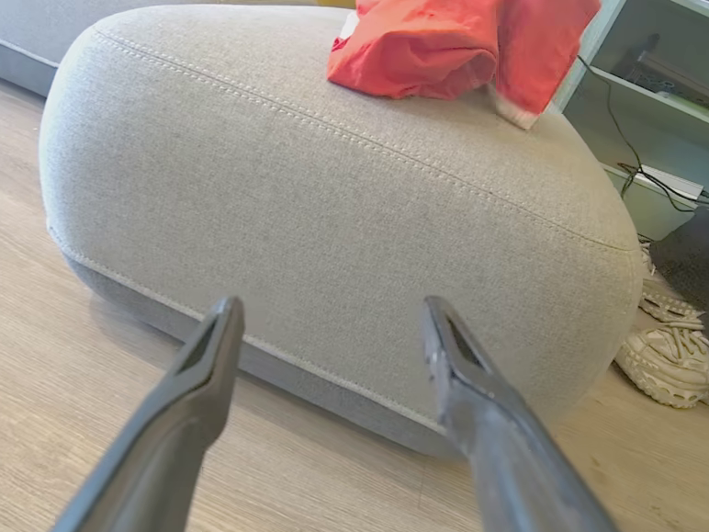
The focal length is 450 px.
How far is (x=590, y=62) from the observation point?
1.363 metres

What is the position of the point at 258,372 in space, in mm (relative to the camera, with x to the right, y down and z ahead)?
(-105, 115, 488)

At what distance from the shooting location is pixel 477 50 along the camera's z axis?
1.150 ft

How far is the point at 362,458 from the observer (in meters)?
0.515

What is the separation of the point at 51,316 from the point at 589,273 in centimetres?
57.0

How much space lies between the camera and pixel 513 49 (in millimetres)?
384

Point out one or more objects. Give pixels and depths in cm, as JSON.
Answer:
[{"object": "seat", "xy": [331, 195], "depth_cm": 35.7}, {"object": "crumpled red garment", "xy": [418, 39], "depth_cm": 33.9}]

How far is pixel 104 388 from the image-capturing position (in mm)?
476

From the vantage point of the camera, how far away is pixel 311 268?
1.266 feet

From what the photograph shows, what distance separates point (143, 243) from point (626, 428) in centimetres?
74.4

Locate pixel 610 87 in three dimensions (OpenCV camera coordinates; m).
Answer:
(0.785, -0.549, 1.367)

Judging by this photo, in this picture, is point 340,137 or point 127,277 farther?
point 127,277

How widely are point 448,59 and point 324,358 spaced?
0.927ft

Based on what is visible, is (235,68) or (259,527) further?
(259,527)

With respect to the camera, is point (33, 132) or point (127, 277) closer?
point (127, 277)

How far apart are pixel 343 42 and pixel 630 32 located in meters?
1.344

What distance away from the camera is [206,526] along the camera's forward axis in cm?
40.4

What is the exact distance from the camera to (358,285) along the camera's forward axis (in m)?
0.383
